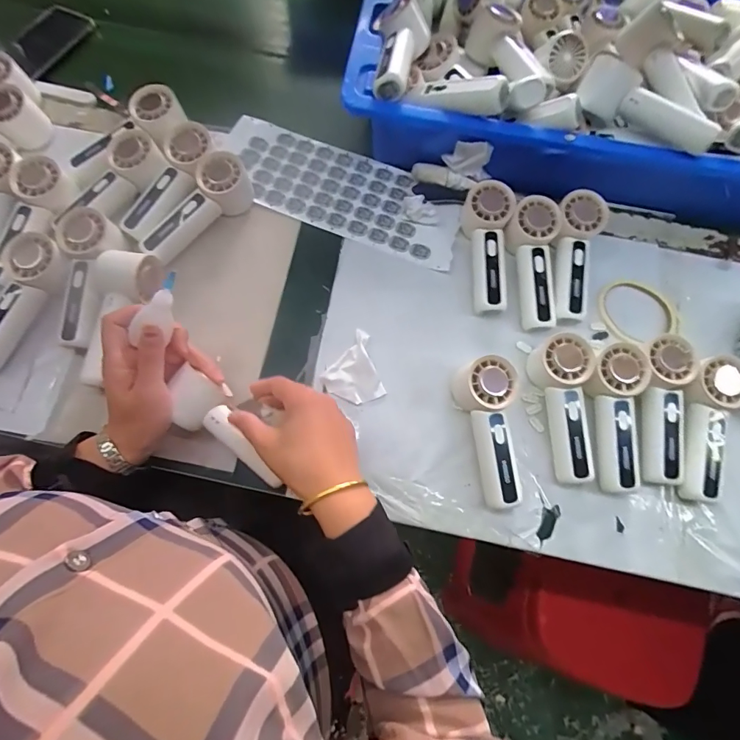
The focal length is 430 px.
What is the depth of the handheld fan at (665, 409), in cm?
46.6
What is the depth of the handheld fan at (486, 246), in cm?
51.5
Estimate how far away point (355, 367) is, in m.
0.480
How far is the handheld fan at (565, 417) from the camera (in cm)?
46.3
